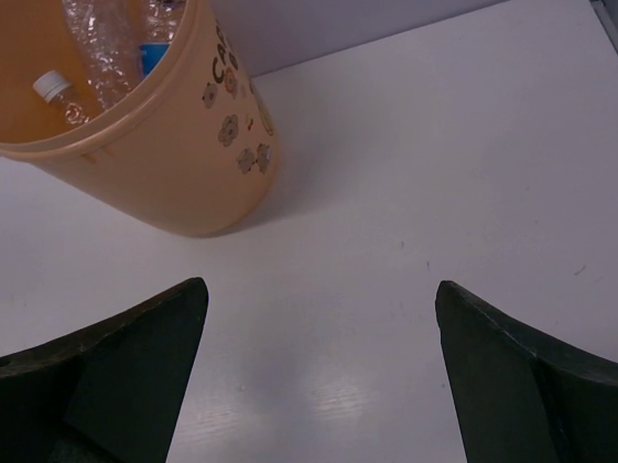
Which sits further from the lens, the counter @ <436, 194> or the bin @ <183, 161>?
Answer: the counter
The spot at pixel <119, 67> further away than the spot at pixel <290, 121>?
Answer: nope
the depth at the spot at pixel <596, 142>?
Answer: 44.0 cm
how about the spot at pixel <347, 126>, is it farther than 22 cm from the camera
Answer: yep
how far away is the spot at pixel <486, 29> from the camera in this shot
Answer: 52.7 cm
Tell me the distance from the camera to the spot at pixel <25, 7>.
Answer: 42.5 cm
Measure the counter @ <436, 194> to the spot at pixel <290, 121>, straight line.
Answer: 21.6 cm
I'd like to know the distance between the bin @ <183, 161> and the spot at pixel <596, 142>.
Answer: 42.3 cm
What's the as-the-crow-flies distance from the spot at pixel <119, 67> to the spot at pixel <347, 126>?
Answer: 25.9 cm
